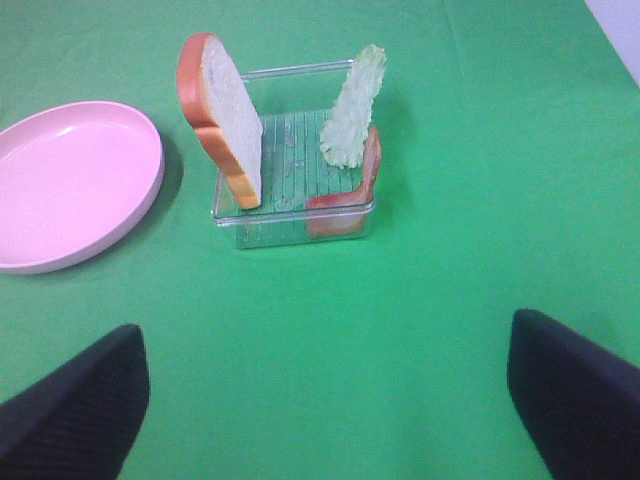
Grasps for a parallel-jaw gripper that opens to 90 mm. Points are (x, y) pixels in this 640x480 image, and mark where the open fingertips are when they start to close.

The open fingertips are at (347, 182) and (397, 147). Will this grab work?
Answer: No

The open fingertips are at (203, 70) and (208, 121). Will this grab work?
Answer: No

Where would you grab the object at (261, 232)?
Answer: [[349, 159], [395, 156]]

